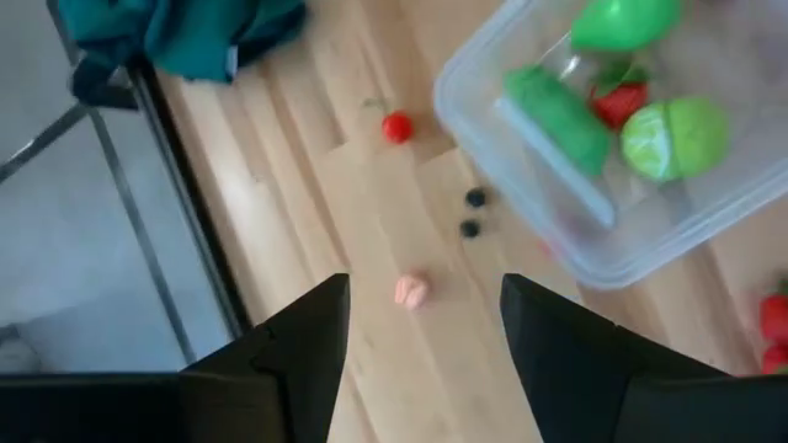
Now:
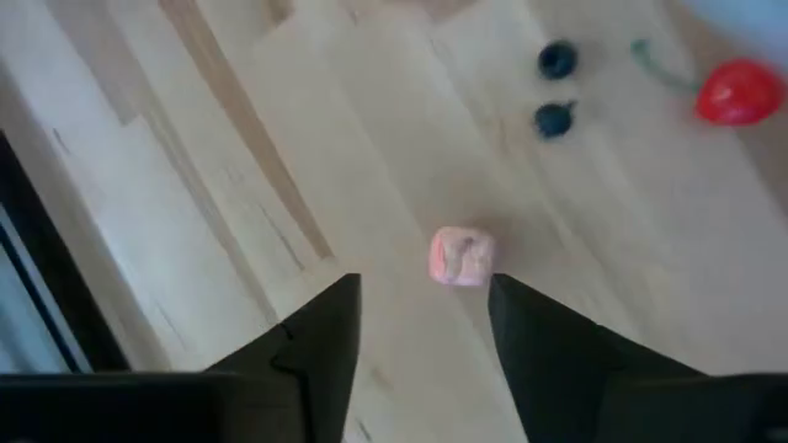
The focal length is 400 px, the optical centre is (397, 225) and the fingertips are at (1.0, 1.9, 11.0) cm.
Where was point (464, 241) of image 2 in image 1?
[411, 285]
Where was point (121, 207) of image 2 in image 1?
[249, 226]
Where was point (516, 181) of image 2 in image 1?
[449, 256]
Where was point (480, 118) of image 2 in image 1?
[435, 220]
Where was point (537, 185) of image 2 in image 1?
[460, 260]
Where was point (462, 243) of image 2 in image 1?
[410, 285]
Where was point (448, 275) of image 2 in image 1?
[400, 301]
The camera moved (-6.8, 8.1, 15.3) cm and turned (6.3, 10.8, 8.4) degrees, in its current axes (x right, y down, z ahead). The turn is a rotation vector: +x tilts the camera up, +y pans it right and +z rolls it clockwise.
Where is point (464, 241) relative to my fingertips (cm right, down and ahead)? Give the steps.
Same point in image 1: (411, 285)
Lens distortion: small
Without the rotation = (411, 285) rotated by (-6.3, -10.8, -8.4) degrees = (347, 334)
Shift in x = 347 - 464 = -117 px
Pixels from centre = 347 - 397 = -50 px
Depth = (focal length · move right - pixels from centre · move ahead) / shift = (400 · (-6.8) - (-50) · 15.3) / (-117) = (-2720 - (-765)) / (-117) = -1955 / (-117) = 16.7 cm
Right of the camera = (x - centre x) · depth / focal length = (464 - 397) · 16.7 / 400 = 2.8 cm
Down from the camera = (y - centre y) · depth / focal length = (241 - 225) · 16.7 / 400 = 0.7 cm
From the fingertips = (right, down, depth) - fingertips = (2.8, 0.7, 16.7) - (1.0, 1.9, 11.0) = (1.8, -1.2, 5.7) cm
If I closed now, would that point be between the fingertips? no
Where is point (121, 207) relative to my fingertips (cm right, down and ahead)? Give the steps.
Same point in image 1: (249, 226)
Lens distortion: small
Without the rotation = (249, 226) rotated by (-6.3, -10.8, -8.4) degrees = (159, 302)
Shift in y = 302 - 207 = 95 px
Pixels from centre = 302 - 225 = 77 px
Depth = (focal length · move down - pixels from centre · move ahead) / shift = (400 · 8.1 - 77 · 15.3) / 95 = (3240 - 1178.1) / 95 = 2061.9 / 95 = 21.7 cm
Right of the camera ≈ -15.2 cm
Down from the camera ≈ -1.0 cm
From the fingertips = (right, down, depth) - fingertips = (-15.2, -1.0, 21.7) - (1.0, 1.9, 11.0) = (-16.2, -2.9, 10.7) cm
If I closed now, would that point be between the fingertips? no
